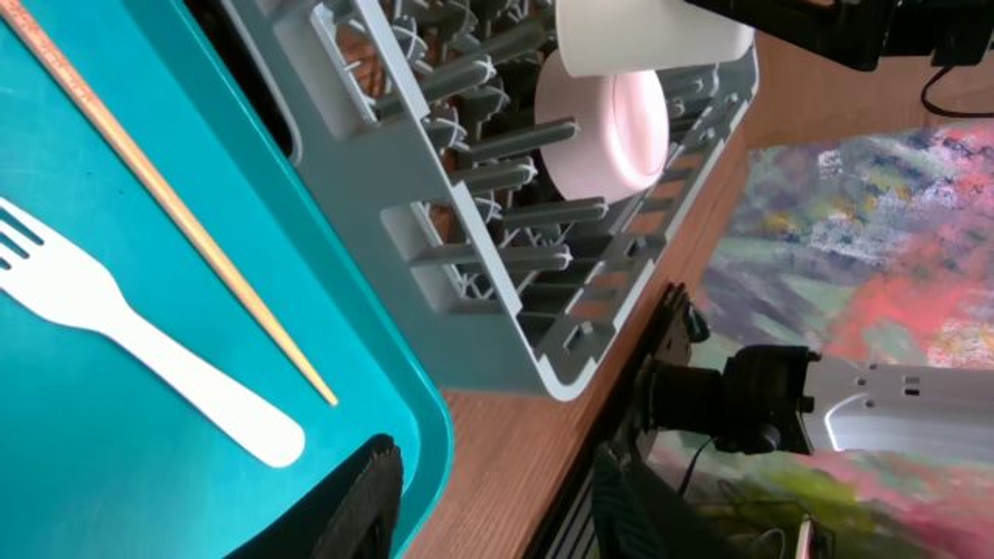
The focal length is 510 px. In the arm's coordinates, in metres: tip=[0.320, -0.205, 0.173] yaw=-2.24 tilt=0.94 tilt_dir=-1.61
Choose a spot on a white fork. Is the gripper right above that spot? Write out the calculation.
White fork: pixel (56, 280)
Going straight down, the gripper lands at: (192, 366)
Offset right in the picture: about -0.044 m
Offset up in the picture: about 0.035 m
Picture right, in the arm's axes = (cos(yaw), sin(yaw)) = (cos(-2.24), sin(-2.24)) = (-0.620, -0.784)
Picture up, in the arm's axes = (-sin(yaw), cos(yaw)) = (0.784, -0.620)
Move = offset right * picture right + offset up * picture up = -0.044 * (-0.620, -0.784) + 0.035 * (0.784, -0.620) = (0.055, 0.013) m
Goal = tip + move = (0.320, -0.205) + (0.055, 0.013) = (0.375, -0.192) m
Length of the move = sqrt(0.055^2 + 0.013^2) = 0.057 m
Lined up (within 0.02 m)? 0.057 >= 0.02, so no
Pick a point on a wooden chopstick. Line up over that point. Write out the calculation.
Wooden chopstick: pixel (250, 302)
Going straight down, the gripper lands at: (192, 366)
Offset right in the picture: about 0.026 m
Offset up in the picture: about 0.027 m
Picture right, in the arm's axes = (cos(yaw), sin(yaw)) = (cos(-2.24), sin(-2.24)) = (-0.620, -0.784)
Picture up, in the arm's axes = (-sin(yaw), cos(yaw)) = (0.784, -0.620)
Move = offset right * picture right + offset up * picture up = 0.026 * (-0.620, -0.784) + 0.027 * (0.784, -0.620) = (0.005, -0.037) m
Goal = tip + move = (0.320, -0.205) + (0.005, -0.037) = (0.325, -0.242) m
Length of the move = sqrt(0.005^2 + (-0.037)^2) = 0.037 m
Lined up before moving (within 0.02 m)? 0.037 >= 0.02, so no
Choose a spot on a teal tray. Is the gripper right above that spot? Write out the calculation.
Teal tray: pixel (129, 482)
Going straight down, the gripper lands at: (192, 366)
Offset right in the picture: about -0.019 m
Offset up in the picture: about -0.045 m
Picture right, in the arm's axes = (cos(yaw), sin(yaw)) = (cos(-2.24), sin(-2.24)) = (-0.620, -0.784)
Picture up, in the arm's axes = (-sin(yaw), cos(yaw)) = (0.784, -0.620)
Move = offset right * picture right + offset up * picture up = -0.019 * (-0.620, -0.784) + (-0.045) * (0.784, -0.620) = (-0.024, 0.043) m
Goal = tip + move = (0.320, -0.205) + (-0.024, 0.043) = (0.296, -0.162) m
Length of the move = sqrt((-0.024)^2 + 0.043^2) = 0.049 m
Lined up (within 0.02 m)? 0.049 >= 0.02, so no
